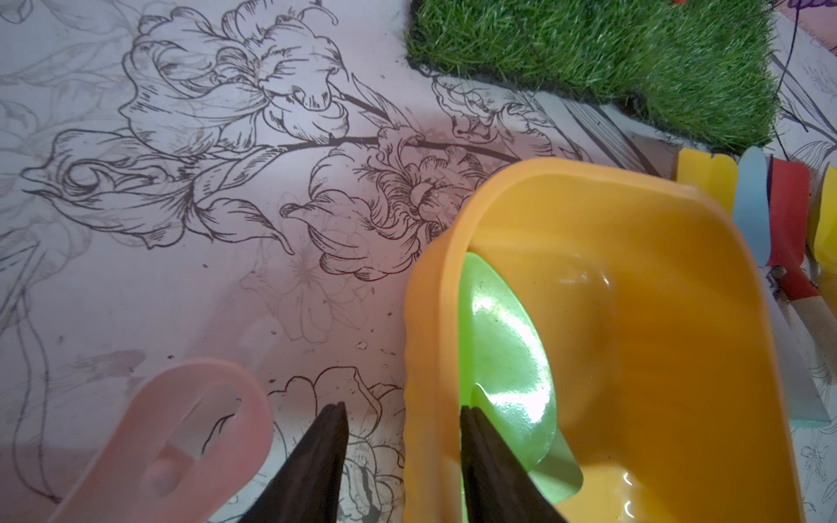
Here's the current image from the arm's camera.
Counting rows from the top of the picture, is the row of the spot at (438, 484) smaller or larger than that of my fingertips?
Larger.
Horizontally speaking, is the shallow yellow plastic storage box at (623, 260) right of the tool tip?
Yes.
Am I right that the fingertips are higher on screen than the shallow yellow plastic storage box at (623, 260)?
No.
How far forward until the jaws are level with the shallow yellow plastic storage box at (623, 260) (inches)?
2.8
